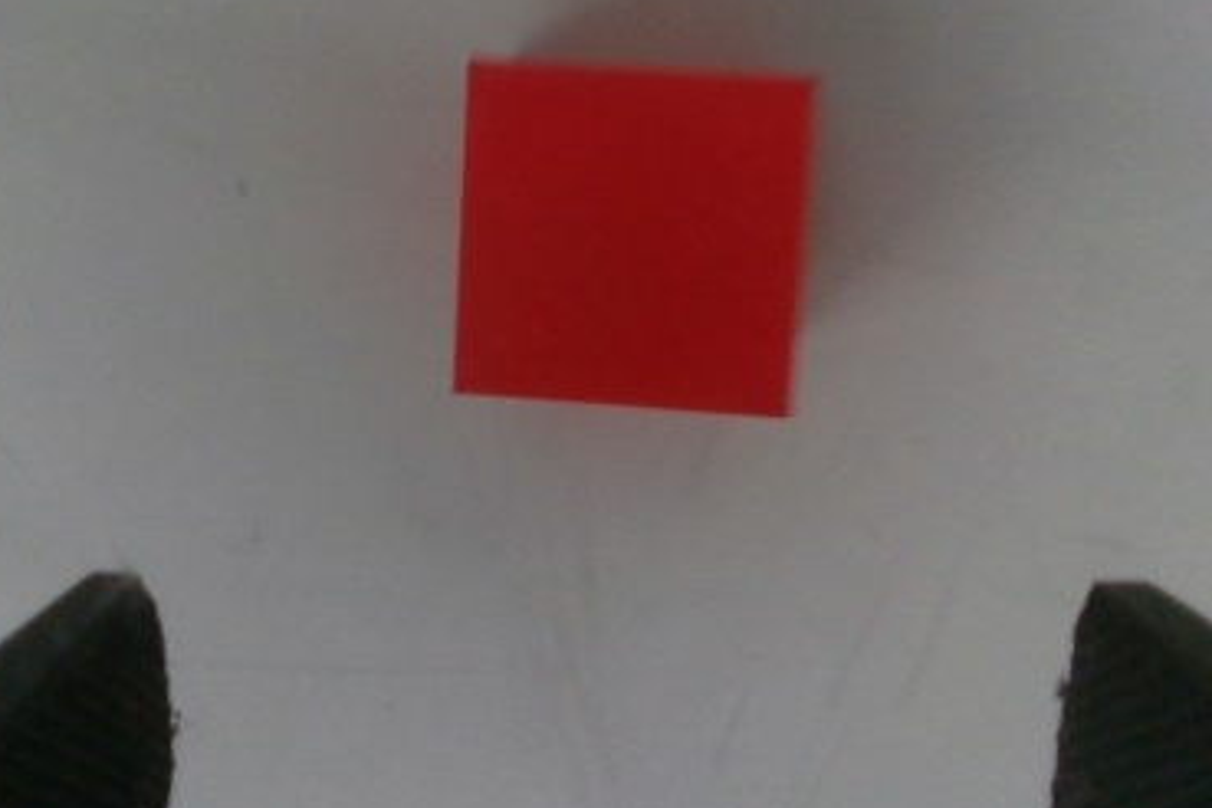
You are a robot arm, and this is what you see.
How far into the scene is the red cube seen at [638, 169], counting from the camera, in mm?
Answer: 211 mm
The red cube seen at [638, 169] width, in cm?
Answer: 4.9 cm
